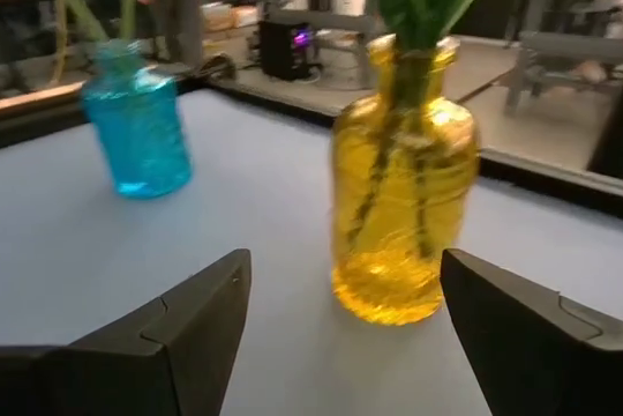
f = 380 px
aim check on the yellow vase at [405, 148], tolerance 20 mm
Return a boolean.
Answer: false
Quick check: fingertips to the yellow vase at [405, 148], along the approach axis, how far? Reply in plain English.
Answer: The approach depth from the fingertips to the yellow vase at [405, 148] is about 44 mm.
